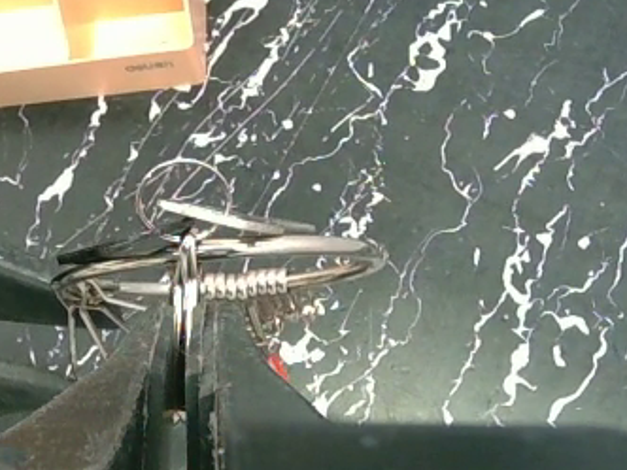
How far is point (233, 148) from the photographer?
474 millimetres

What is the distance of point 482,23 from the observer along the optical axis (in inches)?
19.39

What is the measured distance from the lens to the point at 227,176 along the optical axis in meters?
0.468

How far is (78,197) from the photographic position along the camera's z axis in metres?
0.470

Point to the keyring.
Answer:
(255, 267)

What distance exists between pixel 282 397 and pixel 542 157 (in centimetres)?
39.3

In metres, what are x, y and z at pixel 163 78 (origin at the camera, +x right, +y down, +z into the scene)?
(-0.099, -0.103, 0.481)

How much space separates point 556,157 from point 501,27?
9.6cm

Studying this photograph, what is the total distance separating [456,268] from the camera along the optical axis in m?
0.435

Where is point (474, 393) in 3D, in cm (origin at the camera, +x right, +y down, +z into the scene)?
(8.5, 8.5, 41.0)

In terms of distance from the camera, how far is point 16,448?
74 millimetres

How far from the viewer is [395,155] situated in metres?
0.464

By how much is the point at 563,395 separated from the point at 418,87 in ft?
0.664

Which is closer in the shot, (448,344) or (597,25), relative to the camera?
(448,344)

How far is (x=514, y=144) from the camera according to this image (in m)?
0.461

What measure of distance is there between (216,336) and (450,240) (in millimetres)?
338

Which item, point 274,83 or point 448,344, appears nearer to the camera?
point 448,344

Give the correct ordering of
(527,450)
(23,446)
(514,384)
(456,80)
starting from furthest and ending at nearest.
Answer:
(456,80), (514,384), (23,446), (527,450)
